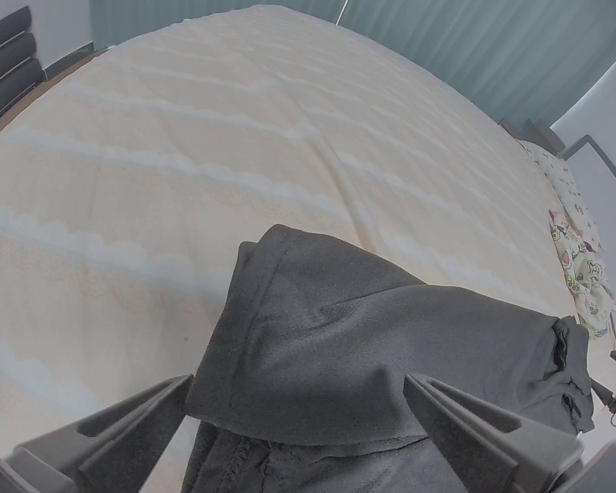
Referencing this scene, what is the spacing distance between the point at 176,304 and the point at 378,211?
0.512 ft

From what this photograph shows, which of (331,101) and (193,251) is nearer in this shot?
(193,251)

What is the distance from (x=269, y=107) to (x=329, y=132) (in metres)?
0.07

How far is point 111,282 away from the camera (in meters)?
0.09

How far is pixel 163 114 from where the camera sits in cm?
16.5

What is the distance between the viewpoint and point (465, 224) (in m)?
0.23

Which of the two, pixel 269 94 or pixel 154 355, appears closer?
pixel 154 355

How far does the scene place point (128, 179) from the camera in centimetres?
12.3

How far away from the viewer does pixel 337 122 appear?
0.23 meters

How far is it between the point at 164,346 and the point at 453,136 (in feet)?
1.75

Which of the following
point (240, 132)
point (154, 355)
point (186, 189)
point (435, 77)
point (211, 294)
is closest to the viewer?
point (154, 355)

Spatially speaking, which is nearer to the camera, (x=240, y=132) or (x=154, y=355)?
(x=154, y=355)

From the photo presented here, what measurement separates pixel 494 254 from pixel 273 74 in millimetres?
352

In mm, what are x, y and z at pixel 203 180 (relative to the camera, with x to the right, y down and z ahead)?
(-68, -44, 140)

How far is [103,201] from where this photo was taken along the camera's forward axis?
110 millimetres

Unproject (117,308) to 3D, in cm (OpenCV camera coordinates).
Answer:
(-9.2, 2.8, 8.6)

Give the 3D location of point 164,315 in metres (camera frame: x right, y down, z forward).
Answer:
(-0.068, 0.032, 0.093)

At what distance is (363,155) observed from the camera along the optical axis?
0.22 m

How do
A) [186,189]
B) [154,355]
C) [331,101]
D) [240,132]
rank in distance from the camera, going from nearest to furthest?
[154,355], [186,189], [240,132], [331,101]

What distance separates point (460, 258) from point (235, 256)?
0.20 m

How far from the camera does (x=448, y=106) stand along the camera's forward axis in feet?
1.78

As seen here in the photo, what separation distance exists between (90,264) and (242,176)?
109 mm

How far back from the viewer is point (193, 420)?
0.08 m
